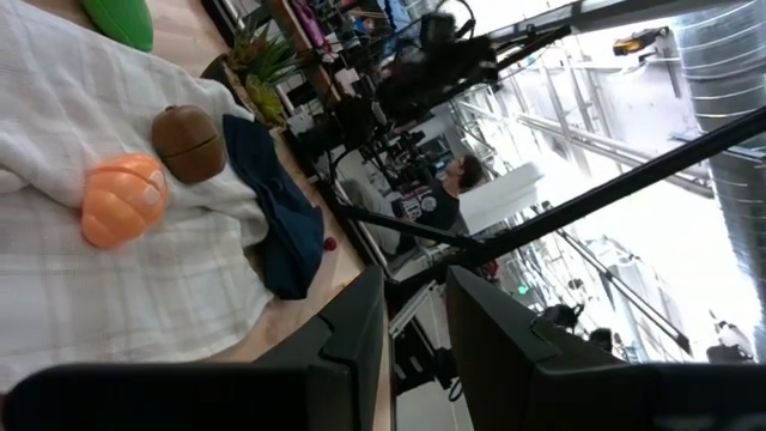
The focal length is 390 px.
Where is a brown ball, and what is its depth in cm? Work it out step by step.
Pixel: (187, 141)
Opposite edges: (169, 106), (205, 179)
Size in pixels = sqrt((205 - 169)^2 + (179 - 106)^2) = 81 px
Actual size ≈ 6.6 cm
Distance from the camera = focal length * actual size / size in pixels = 390 * 6.6 / 81 = 31.8 cm
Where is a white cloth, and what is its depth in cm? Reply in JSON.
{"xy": [160, 299], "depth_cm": 27.2}
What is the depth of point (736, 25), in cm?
179.7
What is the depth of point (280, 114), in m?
0.494
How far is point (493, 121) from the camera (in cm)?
489.4
